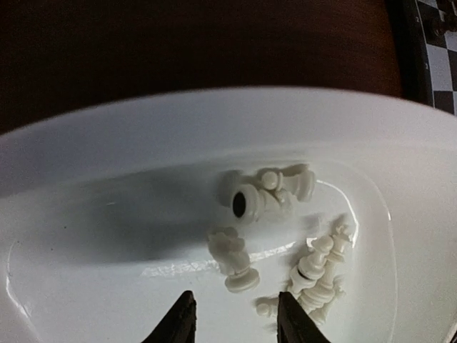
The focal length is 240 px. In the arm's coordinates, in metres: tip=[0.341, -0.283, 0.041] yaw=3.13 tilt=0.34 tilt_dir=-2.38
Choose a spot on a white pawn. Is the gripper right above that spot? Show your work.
White pawn: pixel (300, 184)
Going straight down, the gripper lands at: (229, 282)
Gap right in the picture ≈ 0.033 m
Gap up in the picture ≈ 0.047 m
Picture right, in the arm's axes = (cos(yaw), sin(yaw)) = (cos(3.13), sin(3.13)) = (-1.000, 0.012)
Picture up, in the arm's axes = (-sin(yaw), cos(yaw)) = (-0.012, -1.000)
Move = gap right * picture right + gap up * picture up = 0.033 * (-1.000, 0.012) + 0.047 * (-0.012, -1.000) = (-0.034, -0.047) m
New position = tip + move = (0.341, -0.283) + (-0.034, -0.047) = (0.307, -0.330) m
Length of the move = sqrt((-0.034)^2 + (-0.047)^2) = 0.058 m
Lined up (within 0.02 m)? 0.058 >= 0.02, so no
